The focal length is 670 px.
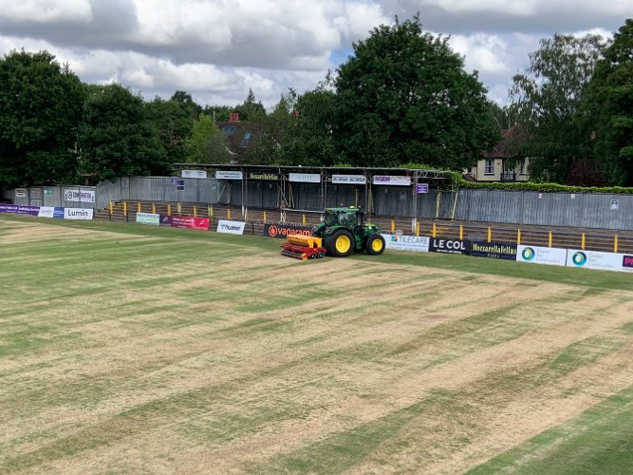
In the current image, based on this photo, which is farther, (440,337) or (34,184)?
(34,184)

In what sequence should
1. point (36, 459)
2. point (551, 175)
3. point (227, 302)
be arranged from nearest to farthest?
point (36, 459) < point (227, 302) < point (551, 175)

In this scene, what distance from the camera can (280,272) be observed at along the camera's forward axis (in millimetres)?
26624

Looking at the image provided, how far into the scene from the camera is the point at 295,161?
5472 centimetres

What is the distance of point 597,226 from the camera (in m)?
40.8

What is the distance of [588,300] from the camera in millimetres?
22298

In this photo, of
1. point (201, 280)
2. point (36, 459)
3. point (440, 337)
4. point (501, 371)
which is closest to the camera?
point (36, 459)

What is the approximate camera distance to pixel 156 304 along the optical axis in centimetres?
2029

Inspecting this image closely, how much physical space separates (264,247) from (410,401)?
22.9 meters

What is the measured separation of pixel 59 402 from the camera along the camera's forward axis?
11858 millimetres

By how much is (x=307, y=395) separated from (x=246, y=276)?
43.5 feet

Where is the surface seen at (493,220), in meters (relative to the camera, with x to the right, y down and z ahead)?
(11.66, -1.10, 44.65)

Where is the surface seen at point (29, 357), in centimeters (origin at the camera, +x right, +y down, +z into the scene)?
(-630, 264, 1451)

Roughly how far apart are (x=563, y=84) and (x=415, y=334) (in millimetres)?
48221

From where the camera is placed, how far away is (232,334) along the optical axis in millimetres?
16800

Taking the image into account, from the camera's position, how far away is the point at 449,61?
180 feet

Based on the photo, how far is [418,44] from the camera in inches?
2100

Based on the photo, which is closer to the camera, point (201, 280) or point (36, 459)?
point (36, 459)

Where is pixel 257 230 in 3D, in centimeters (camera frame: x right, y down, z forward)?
(-361, -44, 4091)

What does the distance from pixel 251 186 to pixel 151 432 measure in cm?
4507

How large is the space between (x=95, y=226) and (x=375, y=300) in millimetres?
30018

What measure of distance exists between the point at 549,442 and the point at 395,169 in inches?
1151

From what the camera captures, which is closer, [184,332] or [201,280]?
[184,332]
